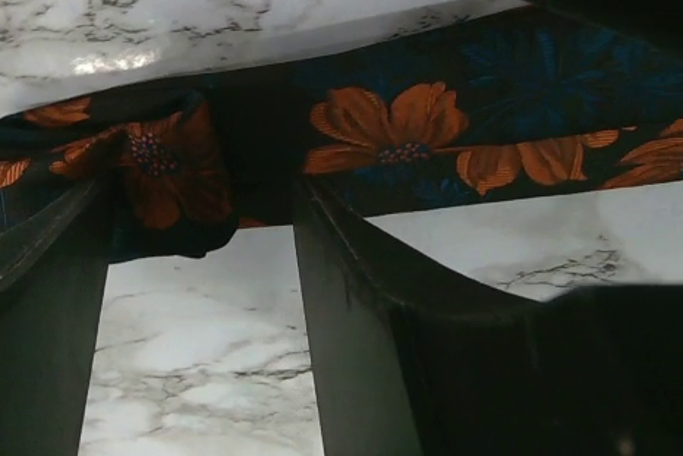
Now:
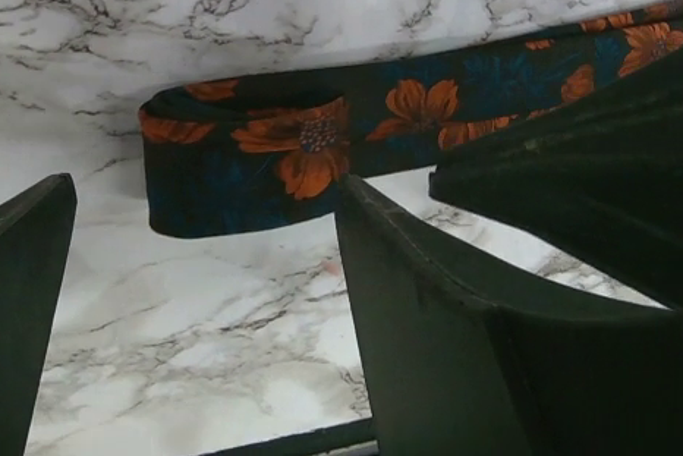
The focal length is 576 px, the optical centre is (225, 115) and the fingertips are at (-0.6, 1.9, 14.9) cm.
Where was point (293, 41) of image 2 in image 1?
[244, 27]
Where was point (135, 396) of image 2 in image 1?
[152, 421]
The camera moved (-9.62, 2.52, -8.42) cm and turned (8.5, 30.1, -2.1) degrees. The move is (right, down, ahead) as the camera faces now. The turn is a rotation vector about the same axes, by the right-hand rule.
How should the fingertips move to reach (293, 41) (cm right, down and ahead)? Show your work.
Same point in image 1: (244, 27)
Lens distortion: small
Corrected for the turn = (244, 27) rotated by (-8.5, -30.1, 2.1) degrees = (-80, 104)
Shift in x = -80 − 293 = -373 px
Pixels from centre = -80 − 225 = -305 px
Depth = (focal length × move right − pixels from centre × move ahead) ÷ shift = (576 × (-9.62) − (-305) × (-8.42)) ÷ (-373) = (-5541.12 − 2568.1) ÷ (-373) = -8109.22 ÷ (-373) = 21.7 cm
Right of the camera = (x − centre x) × depth ÷ focal length = (293 − 225) × 21.7 ÷ 576 = 2.6 cm
Down from the camera = (y − centre y) × depth ÷ focal length = (41 − 115) × 21.7 ÷ 576 = -2.8 cm
Offset = (right, down, depth) − fingertips = (2.6, -2.8, 21.7) − (-0.6, 1.9, 14.9) = (3.2, -4.7, 6.8) cm
Would closing now pinch that exact spot? no
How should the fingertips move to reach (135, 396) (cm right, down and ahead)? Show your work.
Same point in image 1: (152, 421)
Lens distortion: small
Corrected for the turn = (152, 421) rotated by (-8.5, -30.1, 2.1) degrees = (-269, 639)
Shift in x = -269 − 135 = -404 px
Pixels from centre = -269 − 225 = -494 px
Depth = (focal length × move right − pixels from centre × move ahead) ÷ shift = (576 × (-9.62) − (-494) × (-8.42)) ÷ (-404) = (-5541.12 − 4159.48) ÷ (-404) = -9700.6 ÷ (-404) = 24.0 cm
Right of the camera = (x − centre x) × depth ÷ focal length = (135 − 225) × 24.0 ÷ 576 = -3.8 cm
Down from the camera = (y − centre y) × depth ÷ focal length = (396 − 115) × 24.0 ÷ 576 = 11.7 cm
Offset = (right, down, depth) − fingertips = (-3.8, 11.7, 24.0) − (-0.6, 1.9, 14.9) = (-3.2, 9.8, 9.1) cm
Would closing now pinch that exact spot? no
